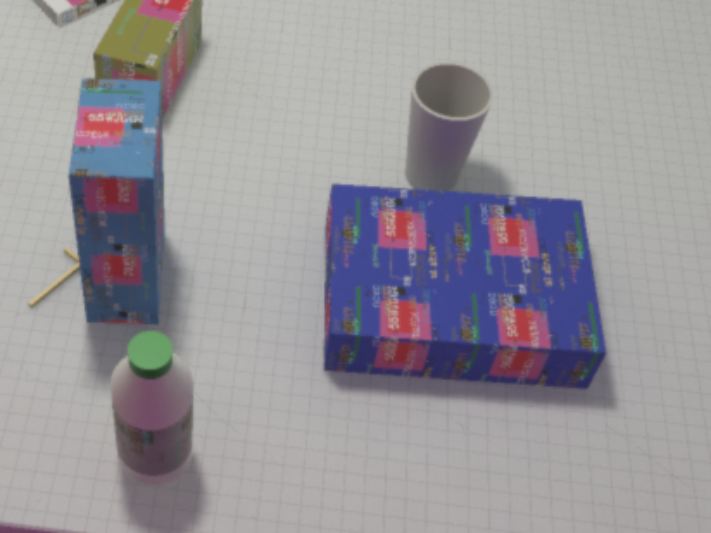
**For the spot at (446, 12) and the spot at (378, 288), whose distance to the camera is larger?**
spot at (446, 12)

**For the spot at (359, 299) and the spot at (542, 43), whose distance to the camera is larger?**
spot at (542, 43)

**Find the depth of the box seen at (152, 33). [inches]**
41.0

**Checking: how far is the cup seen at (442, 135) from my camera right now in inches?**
38.9

